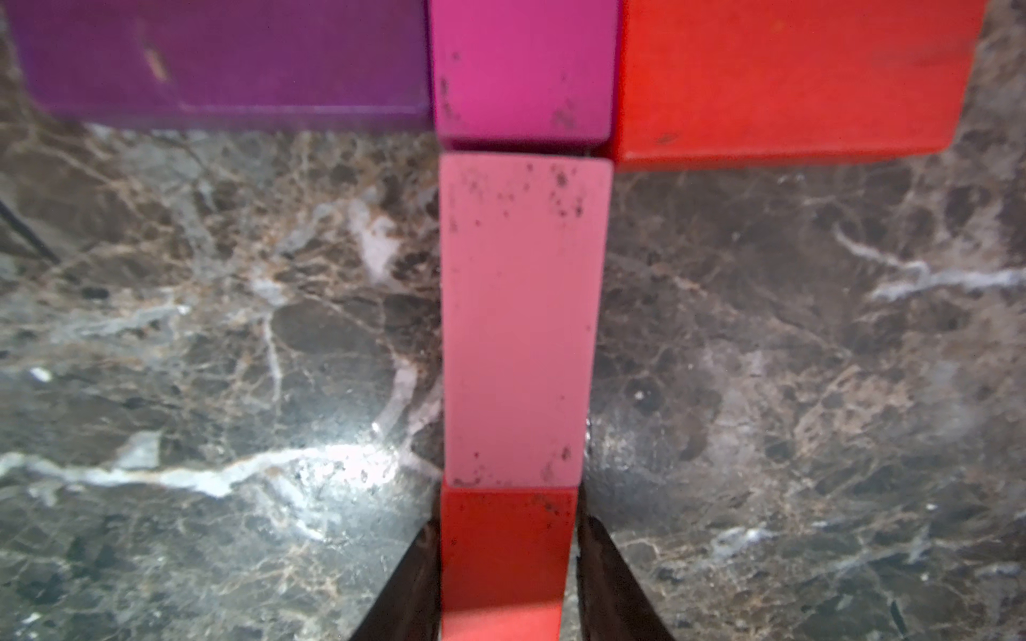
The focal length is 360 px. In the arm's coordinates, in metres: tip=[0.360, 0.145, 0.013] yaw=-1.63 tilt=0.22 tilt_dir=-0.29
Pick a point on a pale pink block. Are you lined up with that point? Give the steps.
Pale pink block: at (522, 321)
Spot straight below the gripper: (510, 534)
Gap right in the picture ≈ 0.001 m
Gap up in the picture ≈ 0.057 m
Picture right, in the arm's axes = (cos(yaw), sin(yaw)) = (cos(-1.63), sin(-1.63)) = (-0.059, -0.998)
Picture up, in the arm's axes = (-sin(yaw), cos(yaw)) = (0.998, -0.059)
Move = gap right × picture right + gap up × picture up = 0.001 × (-0.059, -0.998) + 0.057 × (0.998, -0.059) = (0.057, -0.004) m
Target = tip + move = (0.360, 0.145) + (0.057, -0.004) = (0.417, 0.141) m
Distance to move = √(0.057² + (-0.004)²) = 0.057 m
Lined up (within 0.02 m)? 0.057 ≥ 0.02, so no
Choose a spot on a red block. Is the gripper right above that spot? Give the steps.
Red block: at (789, 78)
Spot straight below the gripper: (510, 534)
Gap right in the picture ≈ 0.044 m
Gap up in the picture ≈ 0.096 m
Picture right, in the arm's axes = (cos(yaw), sin(yaw)) = (cos(-1.63), sin(-1.63)) = (-0.059, -0.998)
Picture up, in the arm's axes = (-sin(yaw), cos(yaw)) = (0.998, -0.059)
Move = gap right × picture right + gap up × picture up = 0.044 × (-0.059, -0.998) + 0.096 × (0.998, -0.059) = (0.093, -0.050) m
Target = tip + move = (0.360, 0.145) + (0.093, -0.050) = (0.453, 0.095) m
Distance to move = √(0.093² + (-0.050)²) = 0.106 m
Lined up (within 0.02 m)? 0.106 ≥ 0.02, so no
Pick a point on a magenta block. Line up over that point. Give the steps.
Magenta block: at (522, 73)
Spot straight below the gripper: (510, 534)
Gap right in the picture ≈ 0.000 m
Gap up in the picture ≈ 0.094 m
Picture right, in the arm's axes = (cos(yaw), sin(yaw)) = (cos(-1.63), sin(-1.63)) = (-0.059, -0.998)
Picture up, in the arm's axes = (-sin(yaw), cos(yaw)) = (0.998, -0.059)
Move = gap right × picture right + gap up × picture up = 0.000 × (-0.059, -0.998) + 0.094 × (0.998, -0.059) = (0.094, -0.006) m
Target = tip + move = (0.360, 0.145) + (0.094, -0.006) = (0.454, 0.139) m
Distance to move = √(0.094² + (-0.006)²) = 0.094 m
Lined up already (within 0.02 m)? 0.094 ≥ 0.02, so no
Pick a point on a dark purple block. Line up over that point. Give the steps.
Dark purple block: at (223, 60)
Spot straight below the gripper: (510, 534)
Gap right in the picture ≈ -0.045 m
Gap up in the picture ≈ 0.096 m
Picture right, in the arm's axes = (cos(yaw), sin(yaw)) = (cos(-1.63), sin(-1.63)) = (-0.059, -0.998)
Picture up, in the arm's axes = (-sin(yaw), cos(yaw)) = (0.998, -0.059)
Move = gap right × picture right + gap up × picture up = -0.045 × (-0.059, -0.998) + 0.096 × (0.998, -0.059) = (0.098, 0.039) m
Target = tip + move = (0.360, 0.145) + (0.098, 0.039) = (0.458, 0.184) m
Distance to move = √(0.098² + 0.039²) = 0.105 m
Lined up already (within 0.02 m)? 0.105 ≥ 0.02, so no
